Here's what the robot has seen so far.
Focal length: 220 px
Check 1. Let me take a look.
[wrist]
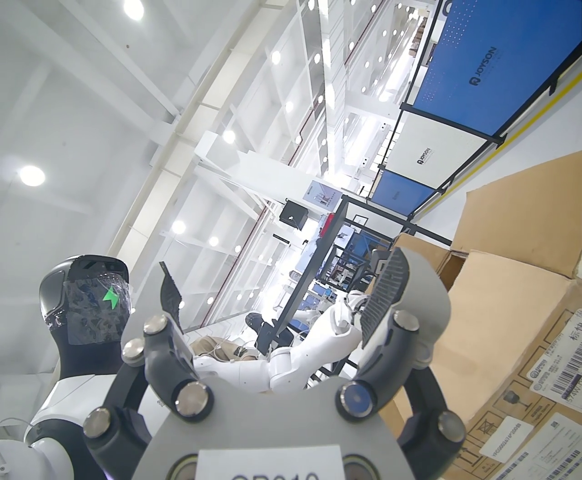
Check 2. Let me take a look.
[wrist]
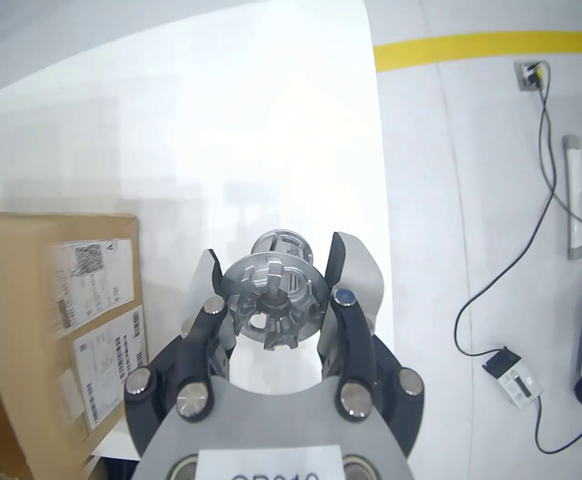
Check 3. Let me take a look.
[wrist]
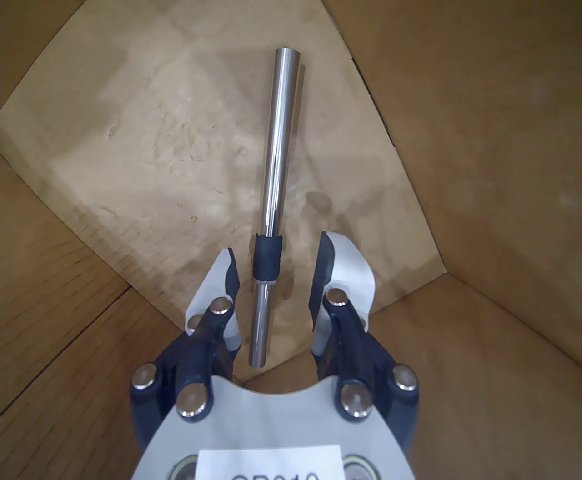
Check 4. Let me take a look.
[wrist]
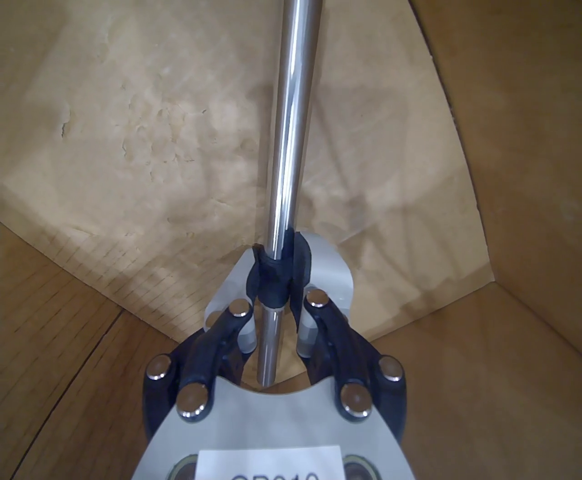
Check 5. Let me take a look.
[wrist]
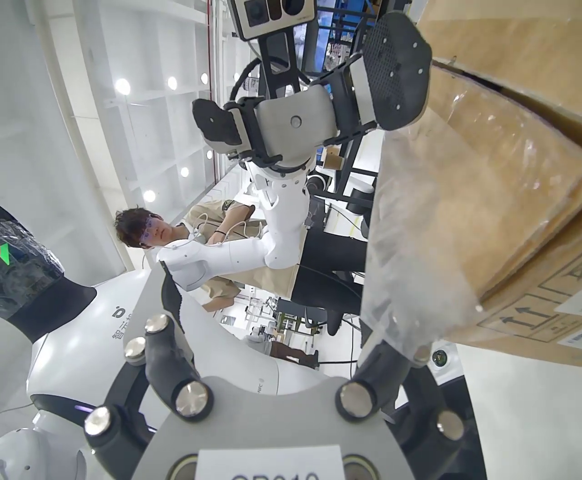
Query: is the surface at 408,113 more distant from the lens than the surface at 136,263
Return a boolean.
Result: false
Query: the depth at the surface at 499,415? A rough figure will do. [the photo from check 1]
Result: 19 cm
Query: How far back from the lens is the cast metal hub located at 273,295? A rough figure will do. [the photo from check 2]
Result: 11 cm
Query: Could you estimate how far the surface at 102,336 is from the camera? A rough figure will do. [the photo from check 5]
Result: 33 cm
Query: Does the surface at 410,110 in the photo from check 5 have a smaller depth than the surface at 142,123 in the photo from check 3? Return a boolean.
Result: true
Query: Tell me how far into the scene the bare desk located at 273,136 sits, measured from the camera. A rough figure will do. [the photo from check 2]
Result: 25 cm
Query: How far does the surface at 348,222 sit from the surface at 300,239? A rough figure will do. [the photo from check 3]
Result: 4 cm
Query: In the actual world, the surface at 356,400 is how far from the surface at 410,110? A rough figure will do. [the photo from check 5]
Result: 14 cm
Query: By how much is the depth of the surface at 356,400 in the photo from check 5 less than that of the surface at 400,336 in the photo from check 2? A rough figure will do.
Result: 74 cm
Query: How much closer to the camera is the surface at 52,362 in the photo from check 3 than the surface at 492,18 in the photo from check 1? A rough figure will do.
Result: 126 cm
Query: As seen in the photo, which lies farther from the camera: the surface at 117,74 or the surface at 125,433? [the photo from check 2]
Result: the surface at 125,433
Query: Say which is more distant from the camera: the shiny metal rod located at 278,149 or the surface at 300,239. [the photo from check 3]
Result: the surface at 300,239
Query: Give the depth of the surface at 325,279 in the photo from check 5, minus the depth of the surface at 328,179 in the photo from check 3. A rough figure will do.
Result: 69 cm
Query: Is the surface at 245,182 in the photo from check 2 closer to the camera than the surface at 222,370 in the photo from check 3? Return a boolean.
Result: false
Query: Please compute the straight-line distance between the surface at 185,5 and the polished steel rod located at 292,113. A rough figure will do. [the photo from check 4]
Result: 6 cm
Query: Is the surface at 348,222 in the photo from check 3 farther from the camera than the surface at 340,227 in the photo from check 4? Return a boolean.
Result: true
